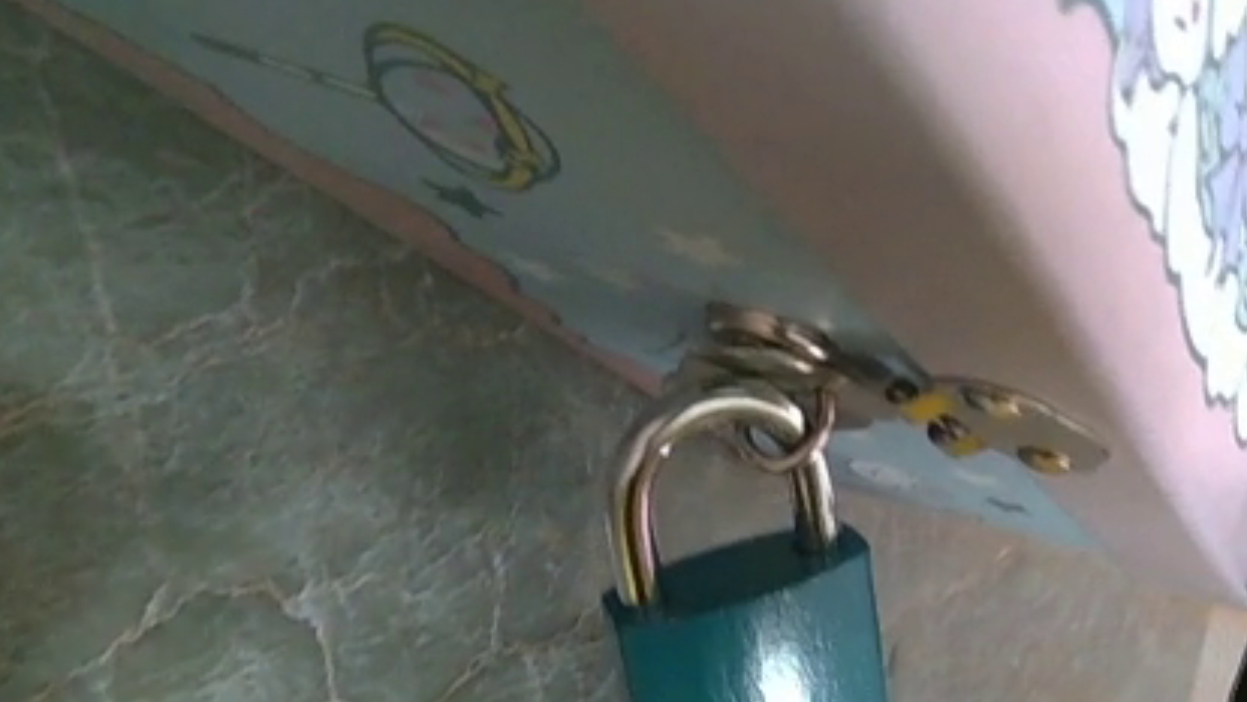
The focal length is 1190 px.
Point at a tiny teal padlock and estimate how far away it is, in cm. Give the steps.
Pixel: (751, 640)
Endpoints: (615, 636), (872, 583)
Span in pixels = √((872 − 615)² + (636 − 583)²) = 262 px
Real span ≈ 2.5 cm
Depth = focal length × real span / span in pixels = 1190 × 2.5 / 262 = 11.4 cm
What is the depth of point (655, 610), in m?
0.107
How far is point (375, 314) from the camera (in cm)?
11.9
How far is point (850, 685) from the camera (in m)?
0.113
